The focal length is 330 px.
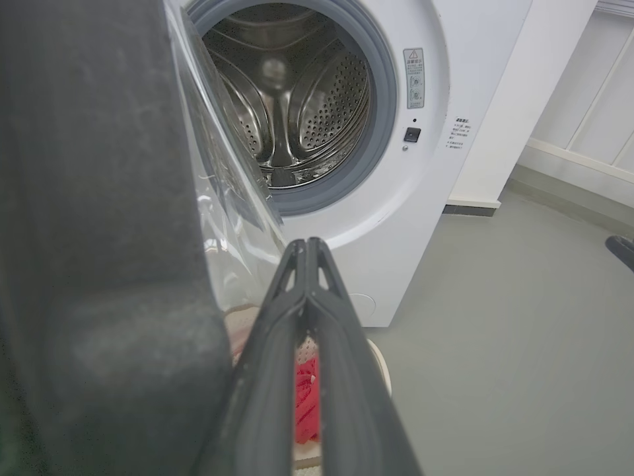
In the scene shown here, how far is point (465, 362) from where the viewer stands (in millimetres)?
768

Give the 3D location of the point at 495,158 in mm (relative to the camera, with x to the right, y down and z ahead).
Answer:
(674, -302, 1205)

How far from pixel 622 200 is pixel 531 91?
0.920 m

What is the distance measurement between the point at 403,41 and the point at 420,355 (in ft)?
2.140

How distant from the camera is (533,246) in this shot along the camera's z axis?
1.228 m

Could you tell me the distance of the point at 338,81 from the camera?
80.3 centimetres

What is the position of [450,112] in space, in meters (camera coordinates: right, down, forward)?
(0.197, -0.185, 0.469)

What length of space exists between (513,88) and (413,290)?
2.499ft

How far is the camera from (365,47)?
419 mm

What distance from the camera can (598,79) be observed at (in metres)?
1.329

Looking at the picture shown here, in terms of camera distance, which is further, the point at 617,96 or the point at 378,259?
the point at 617,96

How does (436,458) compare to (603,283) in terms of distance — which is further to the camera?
(603,283)

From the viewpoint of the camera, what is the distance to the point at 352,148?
539 millimetres

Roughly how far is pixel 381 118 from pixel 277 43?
1.349 feet

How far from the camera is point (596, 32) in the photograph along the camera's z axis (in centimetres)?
124.4

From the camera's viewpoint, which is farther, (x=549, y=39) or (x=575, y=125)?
(x=575, y=125)

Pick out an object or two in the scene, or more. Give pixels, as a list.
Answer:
- black door [59,232]

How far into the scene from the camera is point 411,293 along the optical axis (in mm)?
928
